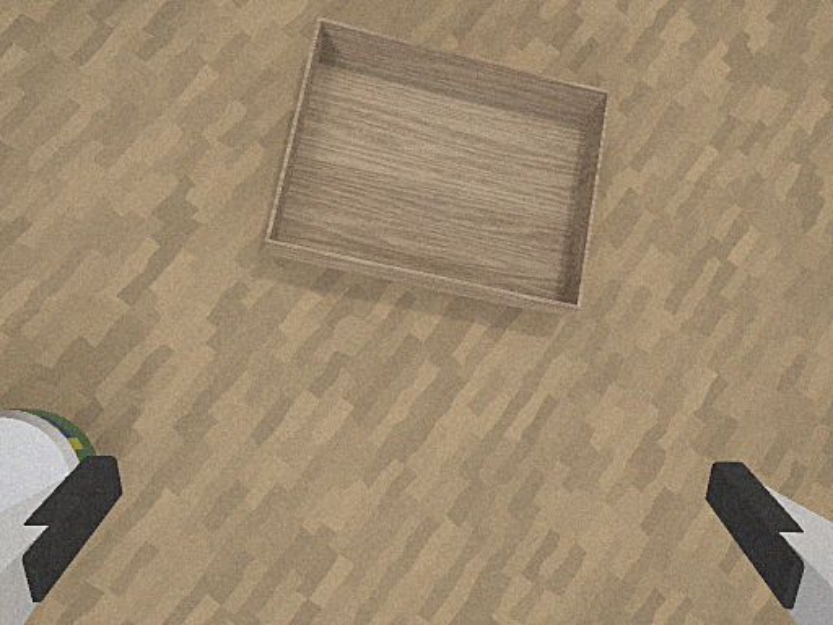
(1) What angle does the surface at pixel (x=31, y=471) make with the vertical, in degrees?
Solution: 90
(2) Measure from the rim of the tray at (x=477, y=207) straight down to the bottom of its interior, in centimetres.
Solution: 3
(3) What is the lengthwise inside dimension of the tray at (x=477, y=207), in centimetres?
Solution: 19
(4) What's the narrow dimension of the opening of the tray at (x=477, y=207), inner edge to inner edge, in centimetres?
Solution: 14
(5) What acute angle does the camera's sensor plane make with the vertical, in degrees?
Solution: 79
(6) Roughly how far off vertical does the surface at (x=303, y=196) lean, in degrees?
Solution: 90
